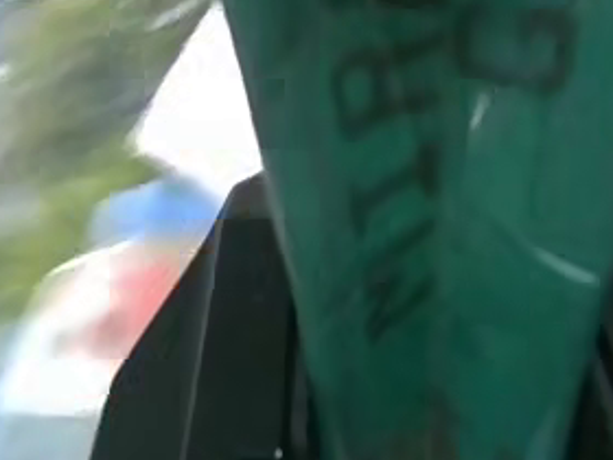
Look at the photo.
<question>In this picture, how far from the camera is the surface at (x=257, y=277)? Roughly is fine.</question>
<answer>It's roughly 7 cm from the lens.</answer>
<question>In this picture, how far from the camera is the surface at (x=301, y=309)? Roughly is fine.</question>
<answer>It's roughly 7 cm from the lens.</answer>
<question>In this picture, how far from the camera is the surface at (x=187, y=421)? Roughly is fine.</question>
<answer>It's roughly 6 cm from the lens.</answer>
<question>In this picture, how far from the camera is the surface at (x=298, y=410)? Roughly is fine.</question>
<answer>It's roughly 6 cm from the lens.</answer>
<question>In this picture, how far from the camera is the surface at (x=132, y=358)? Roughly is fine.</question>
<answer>It's roughly 7 cm from the lens.</answer>
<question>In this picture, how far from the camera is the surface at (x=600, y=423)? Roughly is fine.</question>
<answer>It's roughly 6 cm from the lens.</answer>
